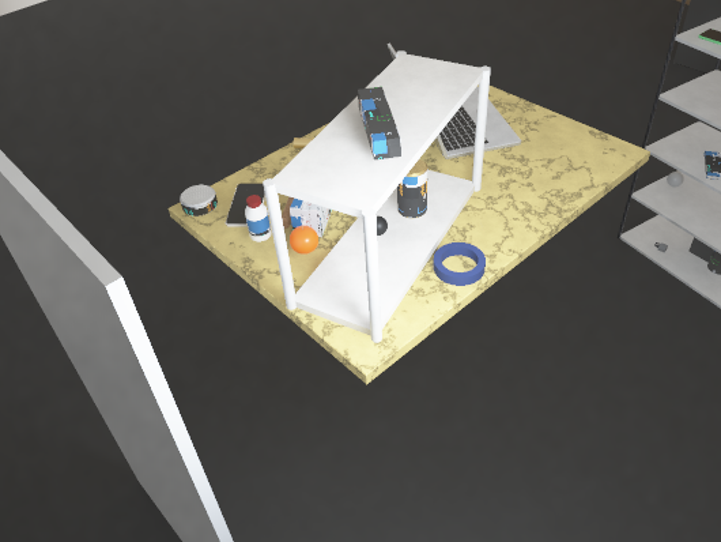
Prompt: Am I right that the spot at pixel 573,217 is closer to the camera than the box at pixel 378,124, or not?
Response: no

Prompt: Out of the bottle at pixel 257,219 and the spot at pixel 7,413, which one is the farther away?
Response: the spot at pixel 7,413

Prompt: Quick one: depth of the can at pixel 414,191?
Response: 4.7 feet

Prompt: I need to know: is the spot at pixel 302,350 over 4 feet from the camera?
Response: yes

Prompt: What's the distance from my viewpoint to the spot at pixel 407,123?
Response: 4.1 feet

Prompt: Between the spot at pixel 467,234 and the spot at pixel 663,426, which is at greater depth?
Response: the spot at pixel 663,426

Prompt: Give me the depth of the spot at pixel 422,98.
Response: 4.3 feet

